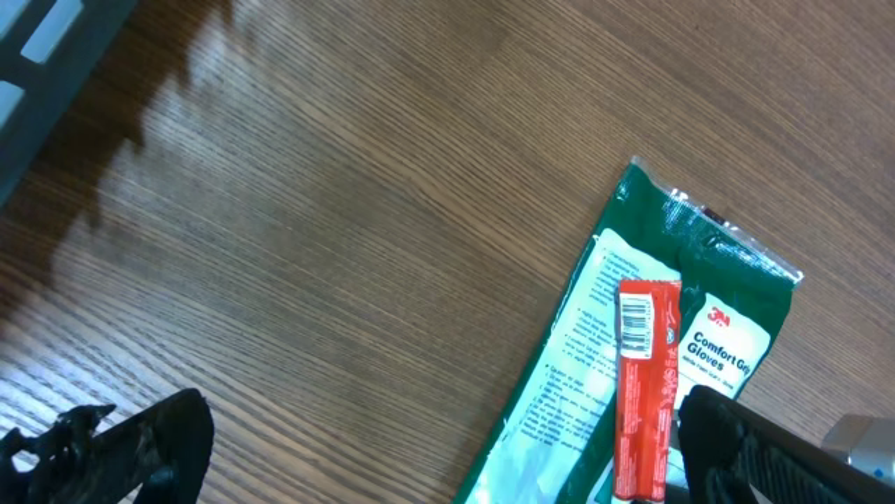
Suppose the package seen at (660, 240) gets bumped rightward in the photo. Does that move it toward the centre?
A: no
B: yes
-> A: no
Suppose a fan blew on the package from the side that faces away from the centre of the picture. Which way would it get pushed, left or right?
A: left
B: right
-> A: left
